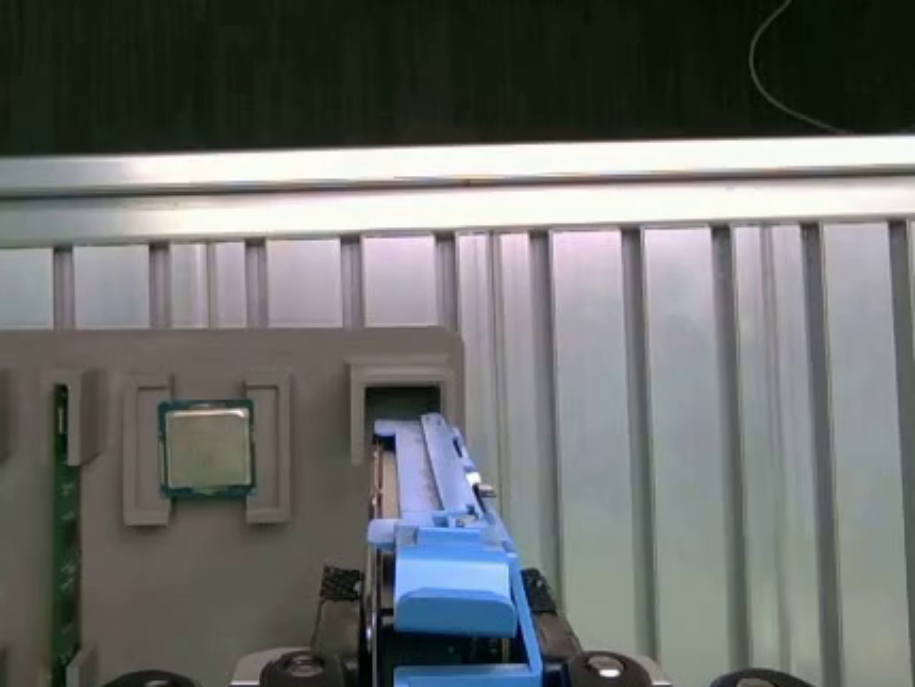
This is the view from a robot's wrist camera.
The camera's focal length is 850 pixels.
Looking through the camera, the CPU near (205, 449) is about 32 cm away.
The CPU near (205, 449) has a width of 4 cm.
